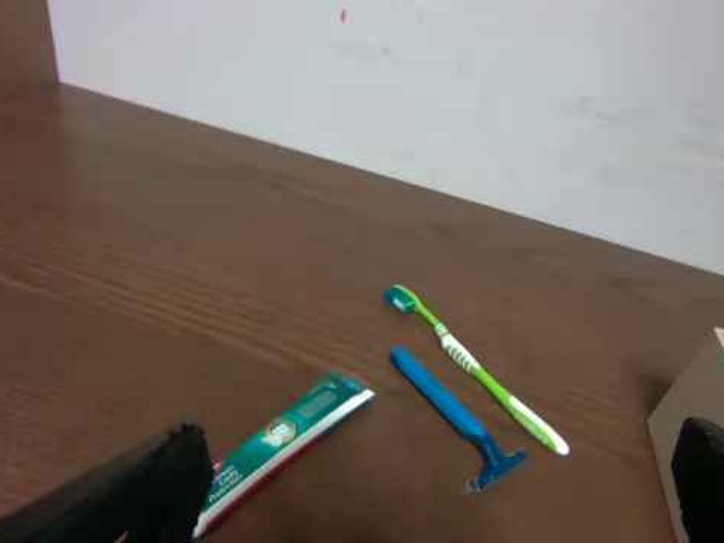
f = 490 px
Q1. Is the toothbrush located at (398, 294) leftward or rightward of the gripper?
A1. The side of the gripper that the toothbrush located at (398, 294) is on is the left.

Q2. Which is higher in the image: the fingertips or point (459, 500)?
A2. In the image, the fingertips appear higher than point (459, 500).

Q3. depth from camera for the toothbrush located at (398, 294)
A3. Looking through the camera, the toothbrush located at (398, 294) is about 401 millimeters away.

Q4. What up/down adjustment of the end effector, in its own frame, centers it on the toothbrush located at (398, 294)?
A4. The gripper's vertical error to the toothbrush located at (398, 294), expressed in its own frame, is 120 millimeters down.

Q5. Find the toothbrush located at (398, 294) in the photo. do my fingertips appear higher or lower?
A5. The fingertips are lower in the photo.

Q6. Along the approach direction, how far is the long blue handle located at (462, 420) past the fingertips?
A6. Looking down the gripper's axis, the fingertips are behind the long blue handle located at (462, 420) by 159 millimeters.

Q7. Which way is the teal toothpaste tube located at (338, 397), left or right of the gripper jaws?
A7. With the gripper as reference, the teal toothpaste tube located at (338, 397) sits to the left.

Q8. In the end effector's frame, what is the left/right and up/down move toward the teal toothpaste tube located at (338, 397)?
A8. The in-plane displacement from the gripper axis to the teal toothpaste tube located at (338, 397) amounts to 56 millimeters left and 126 millimeters down.

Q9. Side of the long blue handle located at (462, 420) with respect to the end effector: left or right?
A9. In the photo, the long blue handle located at (462, 420) is found to the right of the gripper.

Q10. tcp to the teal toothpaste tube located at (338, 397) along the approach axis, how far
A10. The axial distance from the jaws to the teal toothpaste tube located at (338, 397) is 162 millimeters.

